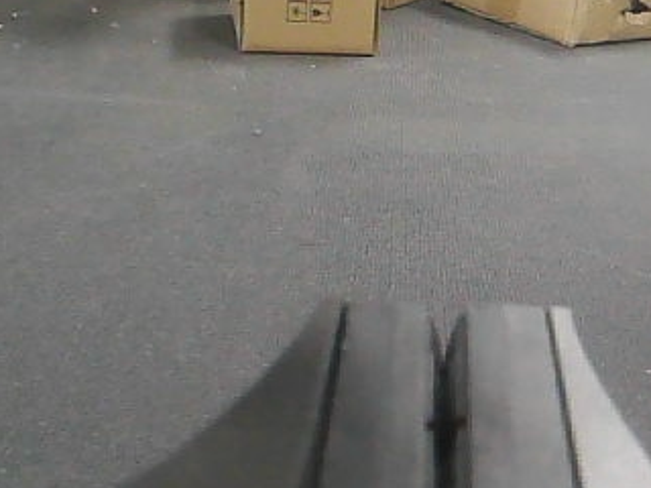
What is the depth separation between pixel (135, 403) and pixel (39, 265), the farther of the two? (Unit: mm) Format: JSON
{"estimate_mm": 94}

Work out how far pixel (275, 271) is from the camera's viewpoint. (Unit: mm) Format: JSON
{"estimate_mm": 468}

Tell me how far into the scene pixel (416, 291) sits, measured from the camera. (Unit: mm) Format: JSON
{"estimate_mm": 456}

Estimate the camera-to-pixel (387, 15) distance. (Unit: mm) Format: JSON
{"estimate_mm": 973}

